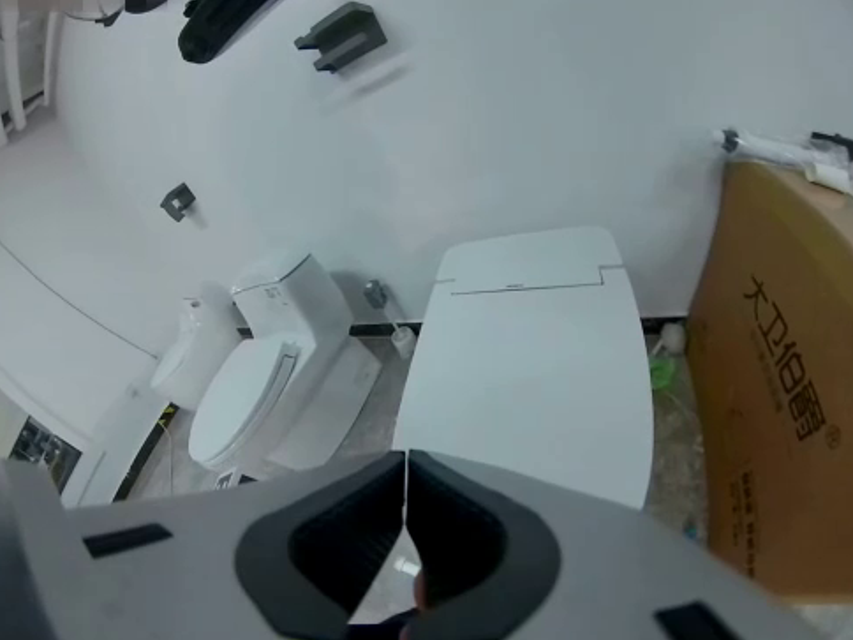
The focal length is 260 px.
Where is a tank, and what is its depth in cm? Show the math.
Position in the image: (284, 293)
Endpoints: (268, 257), (308, 336)
Size in pixels = sqrt((308 - 268)^2 + (336 - 257)^2) = 89 px
Actual size: about 29.0 cm
Distance = focal length * actual size / size in pixels = 260 * 29.0 / 89 = 84.7 cm
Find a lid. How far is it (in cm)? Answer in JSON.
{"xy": [245, 388], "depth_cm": 73.2}
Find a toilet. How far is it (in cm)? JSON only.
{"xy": [284, 401], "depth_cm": 74.3}
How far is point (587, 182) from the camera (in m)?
0.524
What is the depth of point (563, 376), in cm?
36.1
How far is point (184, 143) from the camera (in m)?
0.807
